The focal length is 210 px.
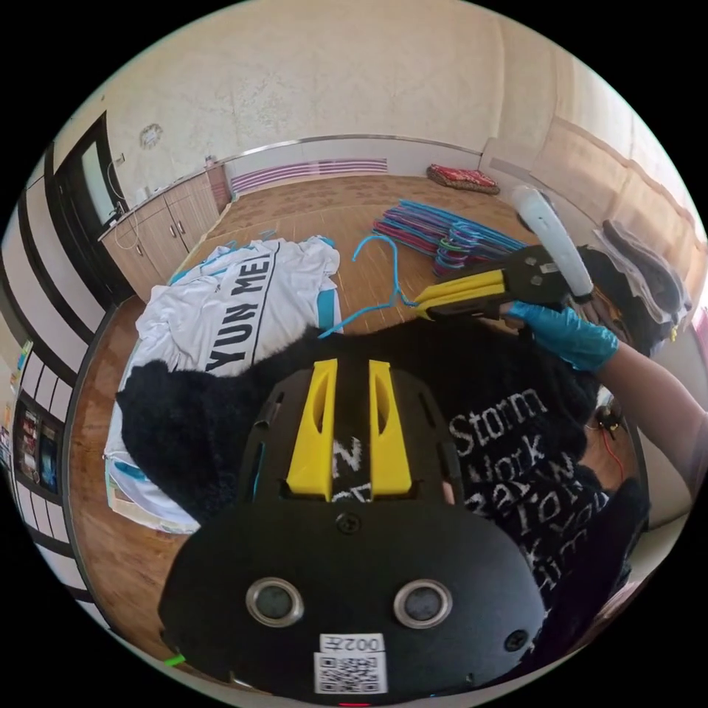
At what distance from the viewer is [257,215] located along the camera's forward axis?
0.822 meters

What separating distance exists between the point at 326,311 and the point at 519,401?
0.374 m

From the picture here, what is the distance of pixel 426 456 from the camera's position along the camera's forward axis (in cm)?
6.9

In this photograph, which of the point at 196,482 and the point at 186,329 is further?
the point at 186,329

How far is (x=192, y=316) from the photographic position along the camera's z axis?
0.404 m

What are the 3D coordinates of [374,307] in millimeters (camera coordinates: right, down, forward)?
(32, -102, 404)

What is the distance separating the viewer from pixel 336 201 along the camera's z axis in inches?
33.53

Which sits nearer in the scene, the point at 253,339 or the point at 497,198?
the point at 253,339

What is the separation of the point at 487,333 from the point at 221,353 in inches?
18.87

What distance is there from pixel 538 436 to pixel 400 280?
1.355 ft

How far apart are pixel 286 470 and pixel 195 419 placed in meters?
0.273

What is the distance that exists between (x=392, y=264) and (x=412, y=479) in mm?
523

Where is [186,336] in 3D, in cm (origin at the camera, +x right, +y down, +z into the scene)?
(-37.8, -5.0, 36.5)

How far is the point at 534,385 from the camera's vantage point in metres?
0.262

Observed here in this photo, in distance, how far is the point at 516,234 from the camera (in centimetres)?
73.6

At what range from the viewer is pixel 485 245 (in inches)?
16.58

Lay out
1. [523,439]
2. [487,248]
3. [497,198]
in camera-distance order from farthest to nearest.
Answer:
[497,198] > [487,248] > [523,439]

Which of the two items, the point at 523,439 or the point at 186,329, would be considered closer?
the point at 523,439

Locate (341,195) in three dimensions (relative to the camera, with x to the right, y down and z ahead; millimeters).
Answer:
(-92, -900, 933)

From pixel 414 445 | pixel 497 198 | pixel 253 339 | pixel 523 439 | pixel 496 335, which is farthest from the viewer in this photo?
pixel 497 198

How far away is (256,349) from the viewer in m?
0.348

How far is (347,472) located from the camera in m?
0.201

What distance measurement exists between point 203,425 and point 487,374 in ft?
1.396
